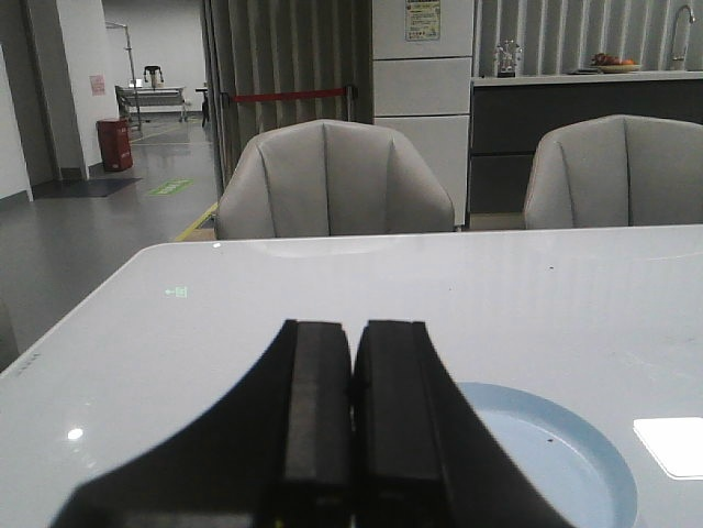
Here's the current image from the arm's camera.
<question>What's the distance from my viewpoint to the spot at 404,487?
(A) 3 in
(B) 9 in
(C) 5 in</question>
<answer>(A)</answer>
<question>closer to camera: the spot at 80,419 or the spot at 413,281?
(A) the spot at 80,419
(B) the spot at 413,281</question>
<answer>(A)</answer>
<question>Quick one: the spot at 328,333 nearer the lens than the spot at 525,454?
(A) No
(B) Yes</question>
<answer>(B)</answer>
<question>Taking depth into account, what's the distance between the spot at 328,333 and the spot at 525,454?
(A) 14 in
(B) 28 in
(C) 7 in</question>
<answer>(A)</answer>
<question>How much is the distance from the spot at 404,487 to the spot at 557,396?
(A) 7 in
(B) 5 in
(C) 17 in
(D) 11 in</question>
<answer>(C)</answer>
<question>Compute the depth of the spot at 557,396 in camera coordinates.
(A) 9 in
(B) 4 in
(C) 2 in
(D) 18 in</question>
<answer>(D)</answer>
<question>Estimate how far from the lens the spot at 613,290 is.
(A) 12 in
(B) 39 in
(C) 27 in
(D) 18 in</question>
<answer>(C)</answer>
